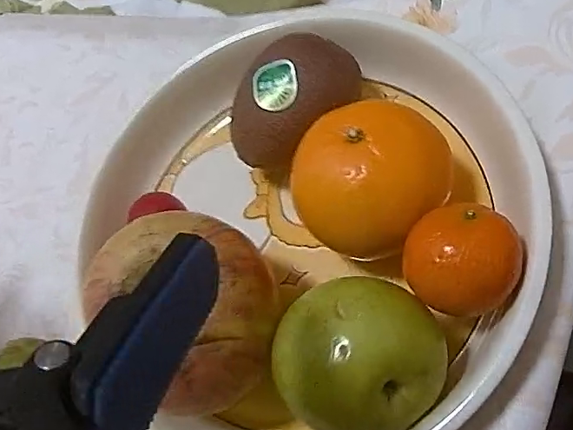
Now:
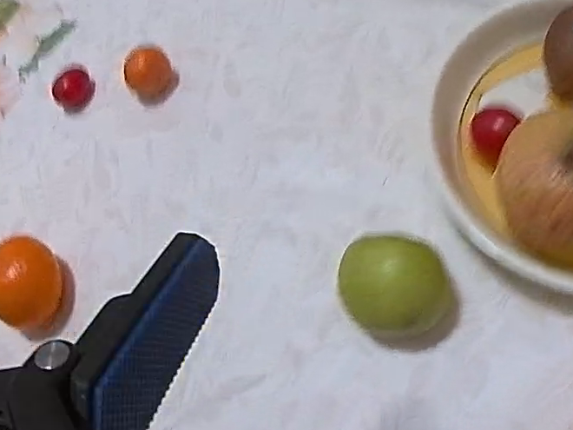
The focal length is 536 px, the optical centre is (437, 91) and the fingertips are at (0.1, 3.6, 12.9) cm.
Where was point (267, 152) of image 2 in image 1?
[13, 228]
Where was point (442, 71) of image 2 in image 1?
[114, 145]
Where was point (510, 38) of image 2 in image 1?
[226, 90]
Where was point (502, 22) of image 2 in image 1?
[211, 70]
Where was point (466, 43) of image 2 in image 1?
[152, 106]
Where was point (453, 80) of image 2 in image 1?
[133, 153]
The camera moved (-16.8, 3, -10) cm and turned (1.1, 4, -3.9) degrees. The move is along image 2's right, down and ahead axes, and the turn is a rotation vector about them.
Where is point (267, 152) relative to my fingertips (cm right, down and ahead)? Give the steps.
Same point in image 1: (13, 228)
Lens distortion: too large to triangulate
Depth by eye ~ 31.4 cm
Right of the camera ~ -10.3 cm
Down from the camera ~ 3.7 cm
From the fingertips = (right, down, depth) - fingertips = (-10.3, 3.7, 31.4) - (0.1, 3.6, 12.9) = (-10.4, 0.1, 18.5) cm
Between the fingers? no
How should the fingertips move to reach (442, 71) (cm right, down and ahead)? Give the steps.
Same point in image 1: (114, 145)
Lens distortion: too large to triangulate
Depth by eye ~ 30.2 cm
Right of the camera = (x - centre x) * depth / focal length = (442 - 437) * 30.2 / 536 = 0.3 cm
Down from the camera = (y - centre y) * depth / focal length = (71 - 91) * 30.2 / 536 = -1.1 cm
From the fingertips = (right, down, depth) - fingertips = (0.3, -1.1, 30.2) - (0.1, 3.6, 12.9) = (0.2, -4.7, 17.3) cm
Between the fingers? no
